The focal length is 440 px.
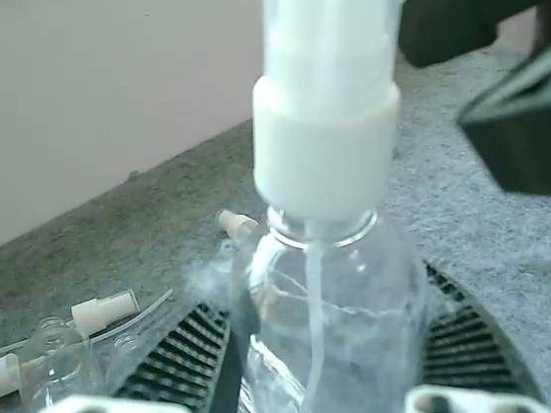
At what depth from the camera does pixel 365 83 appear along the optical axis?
65 millimetres

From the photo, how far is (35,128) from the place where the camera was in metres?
0.426

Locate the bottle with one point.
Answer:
[335, 309]

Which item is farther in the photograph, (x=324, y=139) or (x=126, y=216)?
(x=126, y=216)

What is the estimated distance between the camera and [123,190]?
0.480 metres

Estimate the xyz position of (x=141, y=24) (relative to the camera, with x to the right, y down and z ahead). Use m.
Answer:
(-0.136, -0.186, 0.459)

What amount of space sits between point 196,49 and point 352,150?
18.89 inches

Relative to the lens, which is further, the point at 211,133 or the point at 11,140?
the point at 211,133

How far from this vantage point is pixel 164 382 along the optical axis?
88 mm

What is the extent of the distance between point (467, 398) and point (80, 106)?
1.491 ft

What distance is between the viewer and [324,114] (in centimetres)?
6.7

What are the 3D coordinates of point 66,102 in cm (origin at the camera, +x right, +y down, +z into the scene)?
(-20.2, -10.1, 43.6)

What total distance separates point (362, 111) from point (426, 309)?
50 mm

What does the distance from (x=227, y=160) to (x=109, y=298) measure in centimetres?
22.4

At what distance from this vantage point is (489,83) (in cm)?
52.8

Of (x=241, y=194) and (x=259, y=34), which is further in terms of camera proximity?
(x=259, y=34)

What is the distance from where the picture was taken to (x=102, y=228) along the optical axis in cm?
42.3

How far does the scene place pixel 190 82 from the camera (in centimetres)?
51.5
